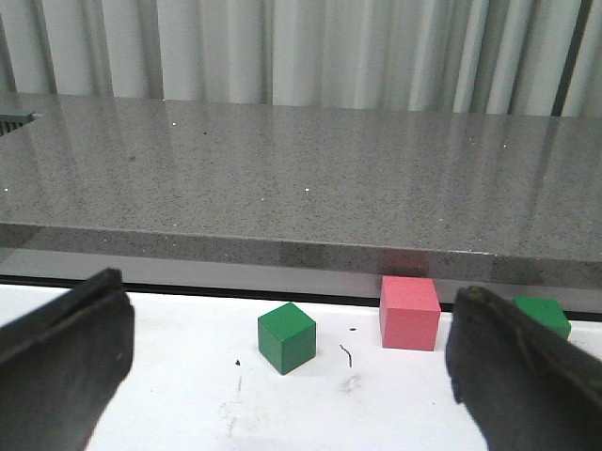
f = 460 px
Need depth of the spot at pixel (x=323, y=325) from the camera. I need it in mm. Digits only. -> 578
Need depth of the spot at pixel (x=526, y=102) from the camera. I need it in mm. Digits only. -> 1114
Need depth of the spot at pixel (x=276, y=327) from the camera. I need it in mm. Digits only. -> 502
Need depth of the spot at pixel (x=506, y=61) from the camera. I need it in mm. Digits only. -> 1063
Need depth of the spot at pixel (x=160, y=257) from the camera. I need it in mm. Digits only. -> 609
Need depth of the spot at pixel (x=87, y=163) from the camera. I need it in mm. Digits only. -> 785
